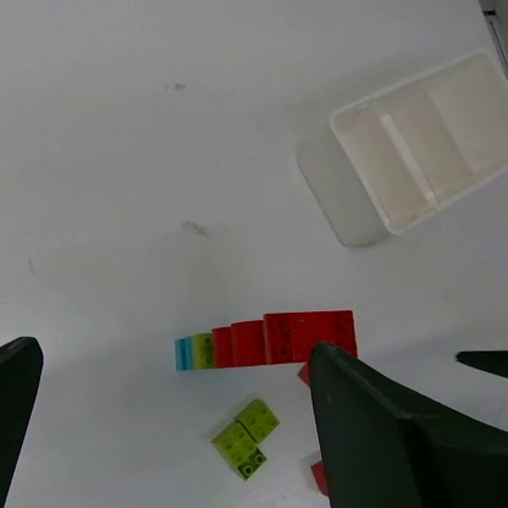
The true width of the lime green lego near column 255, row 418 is 3.6 cm.
